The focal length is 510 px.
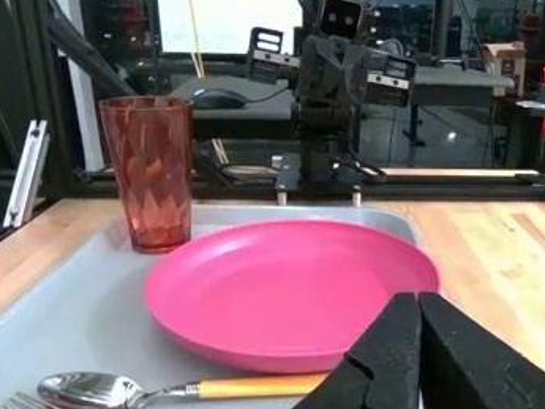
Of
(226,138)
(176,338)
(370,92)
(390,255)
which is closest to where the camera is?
(176,338)

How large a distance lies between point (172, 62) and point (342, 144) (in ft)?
8.111

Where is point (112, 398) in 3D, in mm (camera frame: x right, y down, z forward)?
(-104, 130, 361)

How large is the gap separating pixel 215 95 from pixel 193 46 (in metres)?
1.945

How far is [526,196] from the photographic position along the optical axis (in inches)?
29.28

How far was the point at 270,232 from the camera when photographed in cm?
56.2

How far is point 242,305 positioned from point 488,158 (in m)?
3.153

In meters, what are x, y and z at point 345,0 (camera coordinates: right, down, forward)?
(0.087, -0.240, 0.606)

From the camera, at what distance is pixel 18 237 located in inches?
26.63

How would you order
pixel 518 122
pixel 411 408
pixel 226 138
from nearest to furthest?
pixel 411 408
pixel 226 138
pixel 518 122

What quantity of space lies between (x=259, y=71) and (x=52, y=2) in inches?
12.65

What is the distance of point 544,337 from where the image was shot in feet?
1.352

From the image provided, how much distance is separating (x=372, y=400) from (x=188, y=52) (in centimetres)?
308.5

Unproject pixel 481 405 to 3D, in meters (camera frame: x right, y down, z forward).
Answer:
(0.025, 0.024, 0.058)

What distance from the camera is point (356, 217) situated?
0.653 meters

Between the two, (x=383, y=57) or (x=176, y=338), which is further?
(x=383, y=57)

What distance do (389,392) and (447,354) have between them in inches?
0.64

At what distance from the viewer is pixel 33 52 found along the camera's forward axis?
74.7 cm

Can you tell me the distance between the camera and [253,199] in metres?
0.779

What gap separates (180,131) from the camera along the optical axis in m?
0.575

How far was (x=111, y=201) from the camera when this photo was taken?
2.650 ft

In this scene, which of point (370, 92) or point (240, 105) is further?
point (240, 105)
